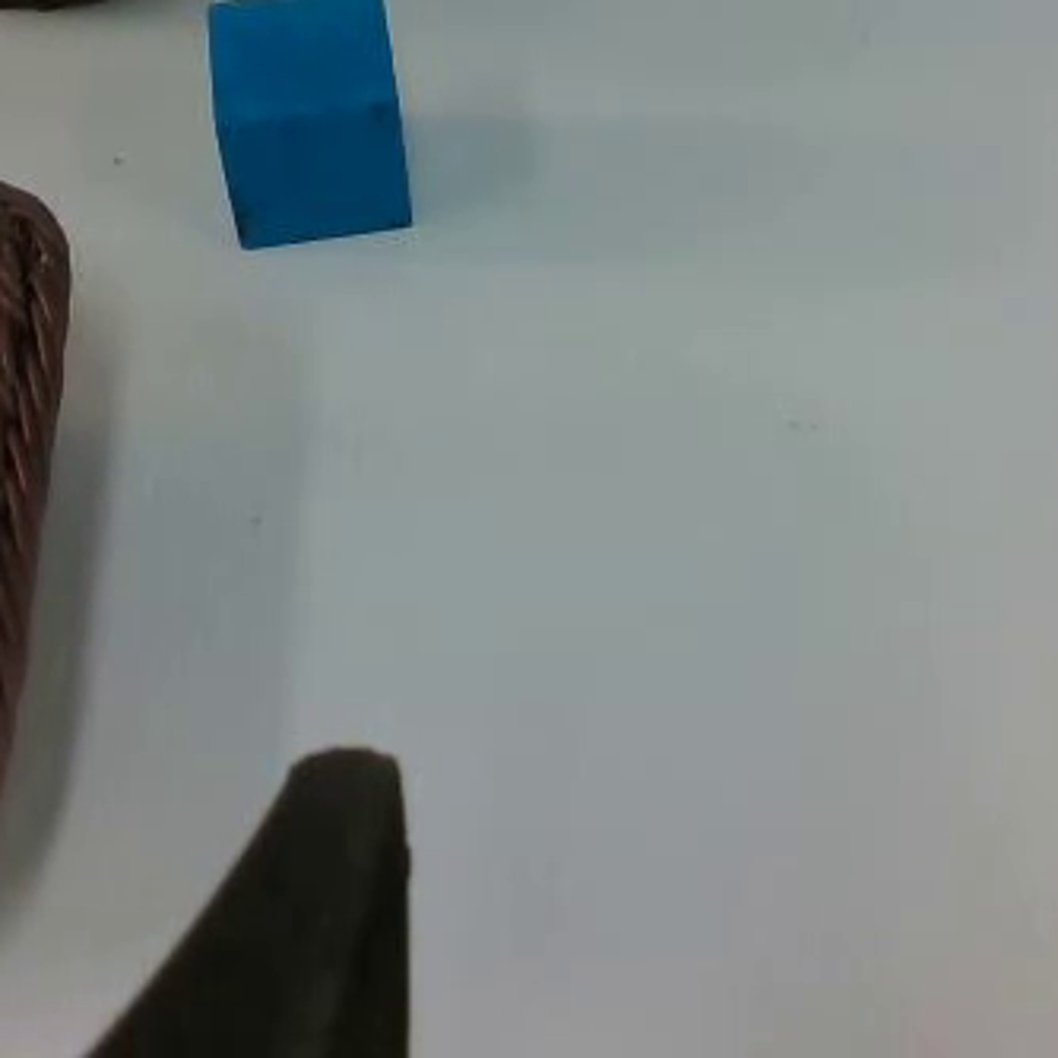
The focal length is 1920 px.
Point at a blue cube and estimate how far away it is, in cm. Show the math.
Pixel: (308, 115)
Edge pixels: (216, 128), (398, 102)
Size in pixels = sqrt((398 - 216)^2 + (128 - 102)^2) = 184 px
Physical size: about 4.8 cm
Distance from the camera = focal length * physical size / size in pixels = 1920 * 4.8 / 184 = 50.1 cm
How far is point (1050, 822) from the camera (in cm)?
41.4
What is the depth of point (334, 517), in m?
0.476
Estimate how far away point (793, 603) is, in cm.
45.3
